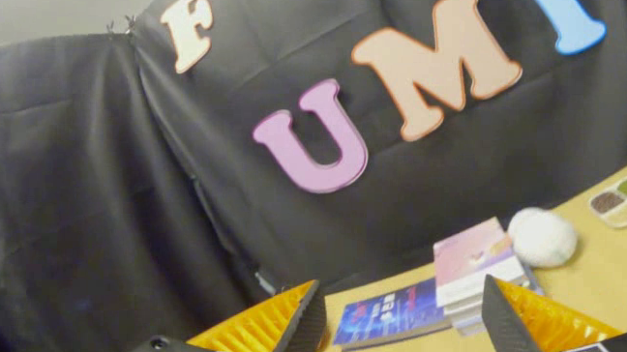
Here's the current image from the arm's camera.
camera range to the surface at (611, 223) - 415 millimetres
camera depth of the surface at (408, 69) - 720 millimetres
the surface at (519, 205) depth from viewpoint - 731 millimetres
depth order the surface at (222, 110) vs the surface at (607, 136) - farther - The surface at (222, 110)
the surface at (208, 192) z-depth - 1059 millimetres
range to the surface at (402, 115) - 771 millimetres
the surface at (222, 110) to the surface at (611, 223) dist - 1096 millimetres
